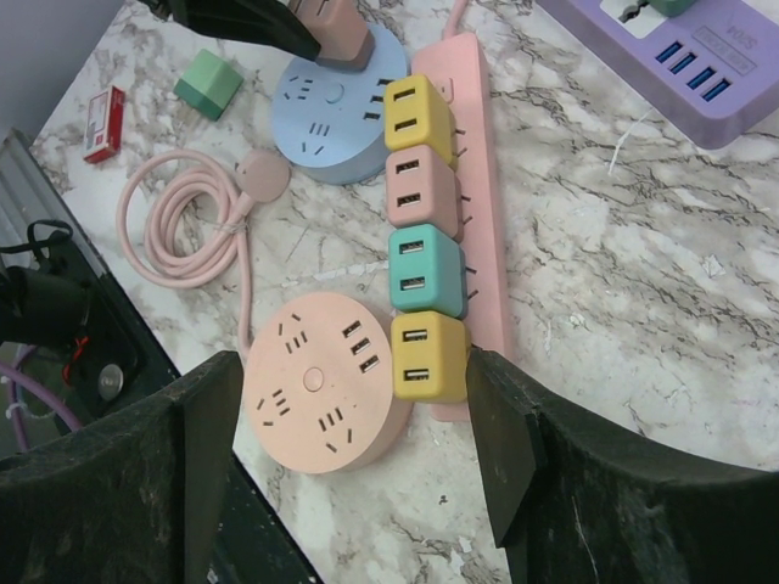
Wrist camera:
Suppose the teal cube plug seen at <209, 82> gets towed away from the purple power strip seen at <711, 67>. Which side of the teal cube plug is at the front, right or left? left
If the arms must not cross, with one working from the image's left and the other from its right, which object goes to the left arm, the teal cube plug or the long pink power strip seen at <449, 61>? the teal cube plug
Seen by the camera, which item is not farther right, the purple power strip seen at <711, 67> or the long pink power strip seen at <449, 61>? the long pink power strip
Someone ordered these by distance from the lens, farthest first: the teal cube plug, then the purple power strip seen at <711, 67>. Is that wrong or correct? correct
